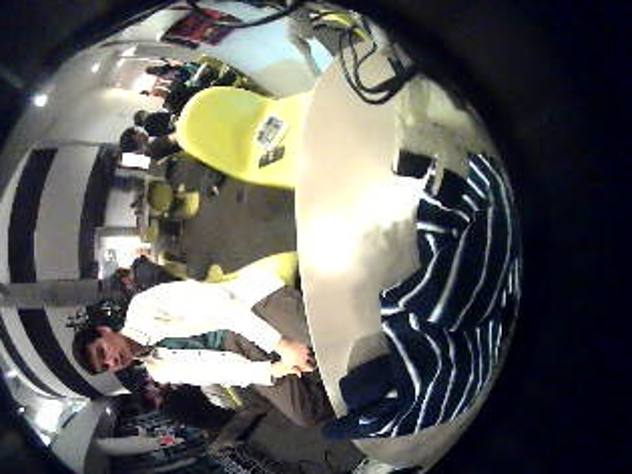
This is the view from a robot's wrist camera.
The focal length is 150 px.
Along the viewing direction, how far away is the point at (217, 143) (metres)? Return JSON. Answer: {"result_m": 0.569}
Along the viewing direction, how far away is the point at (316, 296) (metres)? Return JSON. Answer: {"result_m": 0.184}
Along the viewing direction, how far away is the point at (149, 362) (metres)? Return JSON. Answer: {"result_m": 0.195}
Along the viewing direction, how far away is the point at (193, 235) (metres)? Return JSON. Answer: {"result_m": 1.903}
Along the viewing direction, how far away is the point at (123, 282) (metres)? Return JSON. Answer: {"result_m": 0.471}
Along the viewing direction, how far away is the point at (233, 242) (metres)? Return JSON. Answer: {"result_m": 1.433}
